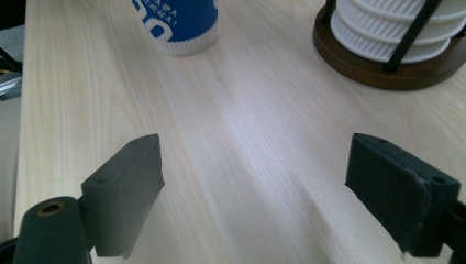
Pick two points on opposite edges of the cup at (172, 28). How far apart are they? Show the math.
True span ≈ 5.4 cm
Edges: (146, 28), (215, 28)
Span in the image = 215 - 146 = 69 px
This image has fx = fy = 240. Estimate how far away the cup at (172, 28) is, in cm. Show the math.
Distance from the camera = focal length * true span / span in the image = 240 * 5.4 / 69 = 18.8 cm
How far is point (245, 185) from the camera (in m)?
0.14
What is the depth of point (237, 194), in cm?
13.6
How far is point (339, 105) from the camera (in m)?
0.16
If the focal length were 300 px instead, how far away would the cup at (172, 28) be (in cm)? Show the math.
Distance from the camera = focal length * true span / span in the image = 300 * 5.4 / 69 = 23.5 cm
